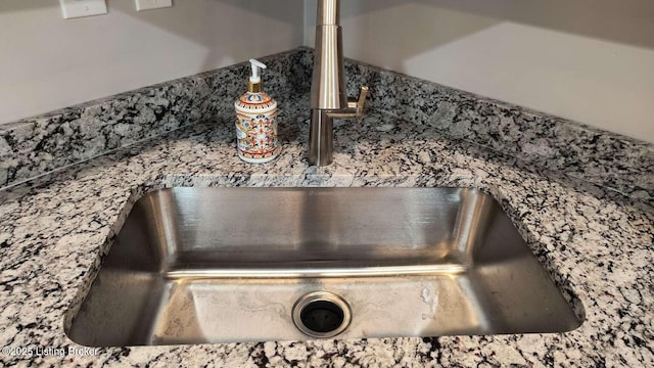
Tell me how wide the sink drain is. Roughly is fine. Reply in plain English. Best guess: 108 mm.
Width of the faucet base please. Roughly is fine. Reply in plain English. That'd be about 46 mm.
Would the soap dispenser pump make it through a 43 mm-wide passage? No
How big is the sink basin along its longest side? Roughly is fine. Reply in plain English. Approximately 845 mm.
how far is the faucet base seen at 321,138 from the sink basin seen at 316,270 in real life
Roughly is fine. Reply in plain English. The distance is about 275 mm.
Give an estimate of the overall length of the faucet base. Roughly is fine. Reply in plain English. Around 104 mm, longest side.
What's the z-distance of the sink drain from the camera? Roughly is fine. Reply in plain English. 1080 mm.
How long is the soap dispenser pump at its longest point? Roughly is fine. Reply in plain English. Roughly 193 mm.
